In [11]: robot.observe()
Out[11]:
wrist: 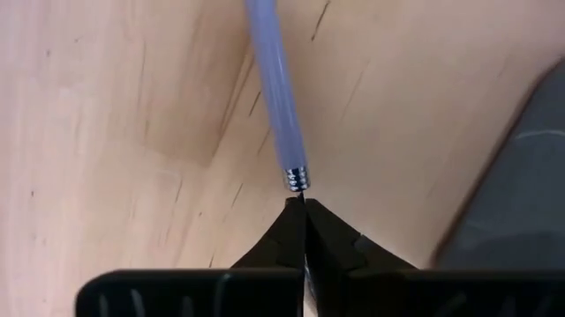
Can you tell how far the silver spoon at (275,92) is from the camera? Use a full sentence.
Looking through the camera, the silver spoon at (275,92) is about 9.6 cm away.
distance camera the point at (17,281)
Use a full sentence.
The z-distance from the camera to the point at (17,281) is 12.3 cm.
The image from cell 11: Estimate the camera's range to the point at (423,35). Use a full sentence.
The distance between the lens and the point at (423,35) is 10.1 cm.
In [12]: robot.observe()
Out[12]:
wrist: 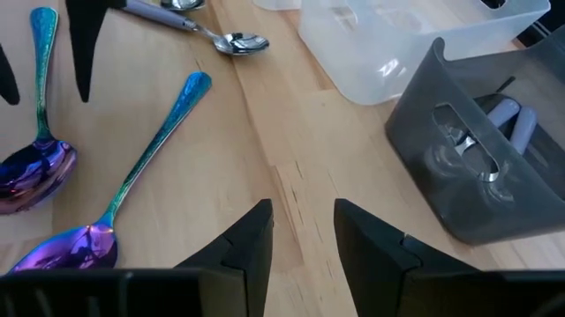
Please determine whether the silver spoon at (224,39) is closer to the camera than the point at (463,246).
No
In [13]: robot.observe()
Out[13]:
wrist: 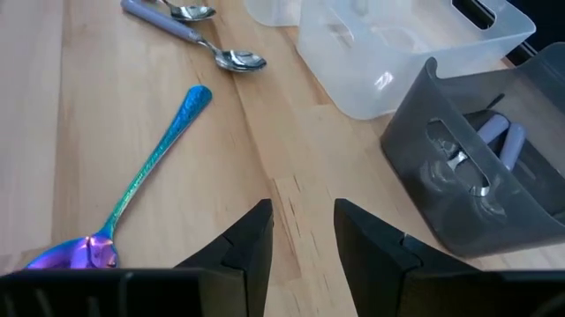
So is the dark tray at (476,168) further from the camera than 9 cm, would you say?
Yes
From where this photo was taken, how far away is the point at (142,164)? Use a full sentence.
The point at (142,164) lies at roughly 20.3 cm from the camera.
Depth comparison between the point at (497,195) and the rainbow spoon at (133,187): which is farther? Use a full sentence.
Seen from the camera, of the point at (497,195) and the rainbow spoon at (133,187) the further one is the rainbow spoon at (133,187).
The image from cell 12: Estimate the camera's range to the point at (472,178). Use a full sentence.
The range from the camera to the point at (472,178) is 17.8 cm.
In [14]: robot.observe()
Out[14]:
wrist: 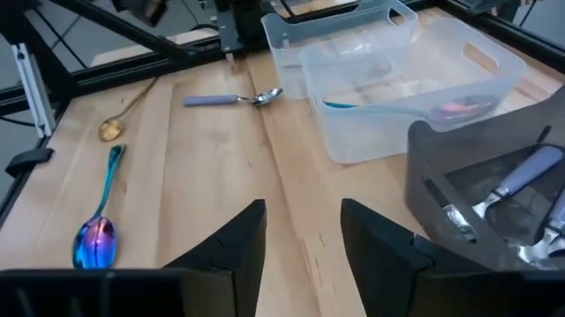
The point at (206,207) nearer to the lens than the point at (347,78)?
Yes
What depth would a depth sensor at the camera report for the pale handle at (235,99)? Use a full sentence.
Looking through the camera, the pale handle at (235,99) is about 43.1 cm away.
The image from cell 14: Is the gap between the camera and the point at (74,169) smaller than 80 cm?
Yes
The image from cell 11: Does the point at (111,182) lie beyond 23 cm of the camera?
No
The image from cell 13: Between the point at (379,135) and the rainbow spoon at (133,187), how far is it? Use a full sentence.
Going straight from the rainbow spoon at (133,187) to the point at (379,135) covers 21.0 cm.
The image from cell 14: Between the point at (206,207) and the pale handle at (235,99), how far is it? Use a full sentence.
As the crow flies, the pale handle at (235,99) to the point at (206,207) is 18.8 cm.
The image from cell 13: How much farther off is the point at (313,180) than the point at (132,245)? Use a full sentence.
The extra depth of the point at (313,180) over the point at (132,245) is 5.1 cm.
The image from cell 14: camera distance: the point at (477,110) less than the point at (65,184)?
Yes
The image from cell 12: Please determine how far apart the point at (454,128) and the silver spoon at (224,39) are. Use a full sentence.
In the real scene, the point at (454,128) and the silver spoon at (224,39) are separated by 20.0 cm, point to point.
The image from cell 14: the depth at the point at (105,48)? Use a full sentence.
The camera is separated from the point at (105,48) by 60.4 cm.
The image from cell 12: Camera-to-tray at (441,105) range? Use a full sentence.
The tray at (441,105) has a depth from the camera of 18.8 cm.
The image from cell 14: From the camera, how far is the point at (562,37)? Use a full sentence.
Looking through the camera, the point at (562,37) is about 41.9 cm away.
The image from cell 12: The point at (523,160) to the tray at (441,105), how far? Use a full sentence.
Between the point at (523,160) and the tray at (441,105), the distance is 5.9 cm.
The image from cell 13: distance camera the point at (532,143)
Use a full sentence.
The camera is separated from the point at (532,143) by 29.5 cm.
